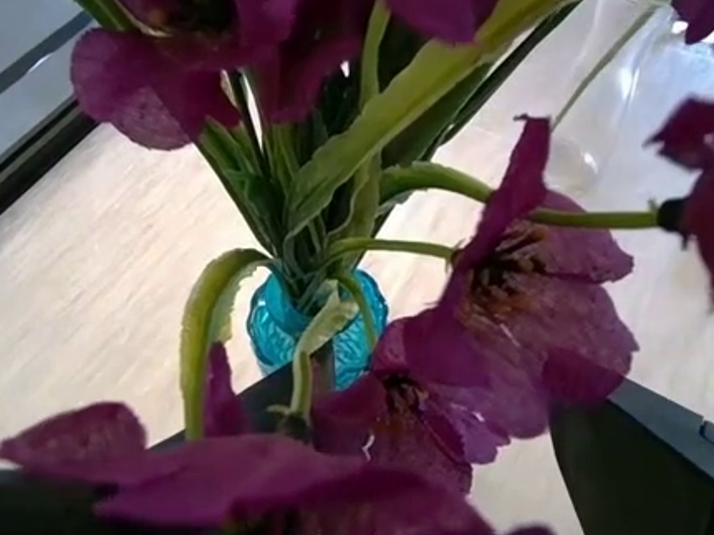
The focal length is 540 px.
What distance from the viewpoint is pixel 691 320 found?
0.333 m

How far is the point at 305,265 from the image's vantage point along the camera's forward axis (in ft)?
0.411

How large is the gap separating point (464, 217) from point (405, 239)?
0.046m

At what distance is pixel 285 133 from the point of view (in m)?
0.096

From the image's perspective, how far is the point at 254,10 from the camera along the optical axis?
0.068m

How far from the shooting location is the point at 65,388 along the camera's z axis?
305 mm

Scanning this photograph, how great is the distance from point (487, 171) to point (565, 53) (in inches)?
6.54

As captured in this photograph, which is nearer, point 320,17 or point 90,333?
point 320,17

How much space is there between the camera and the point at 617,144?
413mm

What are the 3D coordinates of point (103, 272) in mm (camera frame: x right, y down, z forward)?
(-159, 3, 345)

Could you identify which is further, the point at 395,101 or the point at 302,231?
the point at 302,231

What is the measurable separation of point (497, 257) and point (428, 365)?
0.021m

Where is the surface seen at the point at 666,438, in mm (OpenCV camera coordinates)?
(40, 22, 67)

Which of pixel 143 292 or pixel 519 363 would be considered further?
pixel 143 292

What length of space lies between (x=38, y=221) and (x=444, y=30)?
0.373 meters

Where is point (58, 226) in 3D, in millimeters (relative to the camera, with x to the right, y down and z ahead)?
(-197, -27, 362)

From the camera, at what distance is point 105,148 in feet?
1.306

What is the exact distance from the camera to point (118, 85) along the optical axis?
7.6 centimetres

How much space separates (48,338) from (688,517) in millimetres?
340

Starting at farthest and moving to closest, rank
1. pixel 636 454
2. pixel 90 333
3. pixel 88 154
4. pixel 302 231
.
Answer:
pixel 88 154 > pixel 90 333 > pixel 302 231 > pixel 636 454

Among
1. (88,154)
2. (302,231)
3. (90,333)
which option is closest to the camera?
(302,231)

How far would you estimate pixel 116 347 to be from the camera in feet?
1.047

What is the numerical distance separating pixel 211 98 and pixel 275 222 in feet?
0.110
